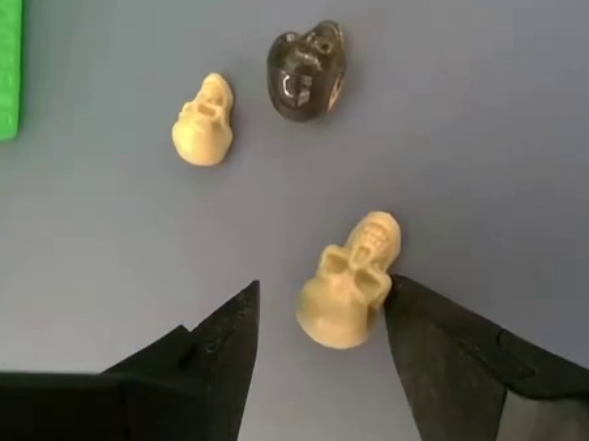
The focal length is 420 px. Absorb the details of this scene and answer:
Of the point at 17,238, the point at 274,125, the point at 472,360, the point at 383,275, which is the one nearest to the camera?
the point at 472,360

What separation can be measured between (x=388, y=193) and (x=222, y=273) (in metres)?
0.054

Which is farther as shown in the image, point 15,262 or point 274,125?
point 15,262

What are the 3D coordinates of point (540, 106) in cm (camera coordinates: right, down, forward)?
(5.1, -2.4, 8.9)

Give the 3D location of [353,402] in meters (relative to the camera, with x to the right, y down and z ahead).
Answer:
(0.016, 0.048, 0.112)

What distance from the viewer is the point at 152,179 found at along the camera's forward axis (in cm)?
13.2

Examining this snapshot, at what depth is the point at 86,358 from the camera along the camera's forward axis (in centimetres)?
15.2

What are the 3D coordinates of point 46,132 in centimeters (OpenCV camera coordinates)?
(-8.9, -3.2, 15.0)

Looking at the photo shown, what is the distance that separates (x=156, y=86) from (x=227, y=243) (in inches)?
2.09

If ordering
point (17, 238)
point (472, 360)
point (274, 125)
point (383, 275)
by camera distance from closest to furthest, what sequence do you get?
point (472, 360), point (383, 275), point (274, 125), point (17, 238)

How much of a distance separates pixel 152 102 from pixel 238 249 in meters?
0.053

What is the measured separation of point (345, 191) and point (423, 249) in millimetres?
24

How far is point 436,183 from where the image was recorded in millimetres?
99

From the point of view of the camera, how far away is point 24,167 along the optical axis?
157 millimetres

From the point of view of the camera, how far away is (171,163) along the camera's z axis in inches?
5.06

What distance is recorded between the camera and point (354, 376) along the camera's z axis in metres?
0.111

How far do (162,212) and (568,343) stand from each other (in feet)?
0.368

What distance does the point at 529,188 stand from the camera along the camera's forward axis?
0.299 ft

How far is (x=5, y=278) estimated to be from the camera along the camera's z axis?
0.549ft

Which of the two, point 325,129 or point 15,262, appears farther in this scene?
point 15,262

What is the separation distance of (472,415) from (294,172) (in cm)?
6.9

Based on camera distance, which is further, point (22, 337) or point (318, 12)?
point (22, 337)

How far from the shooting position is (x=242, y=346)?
6.9 centimetres
